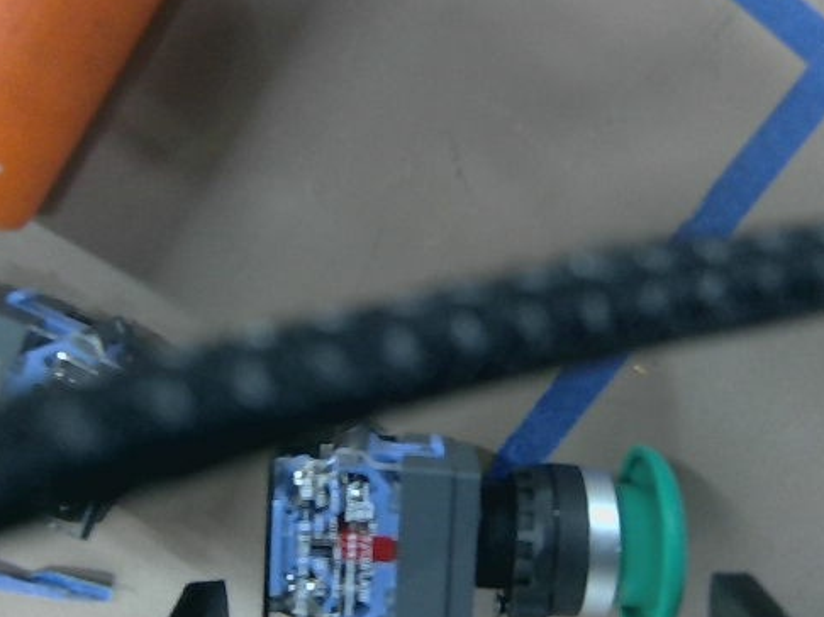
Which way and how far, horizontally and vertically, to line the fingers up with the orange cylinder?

7.6 cm left, then 10.8 cm up

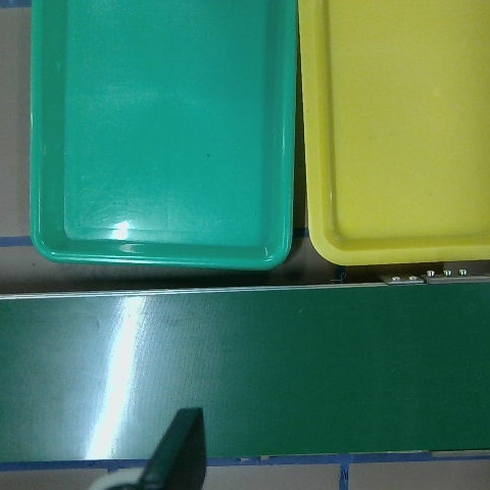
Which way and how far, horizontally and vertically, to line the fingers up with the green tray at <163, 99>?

15.9 cm left, then 17.4 cm up

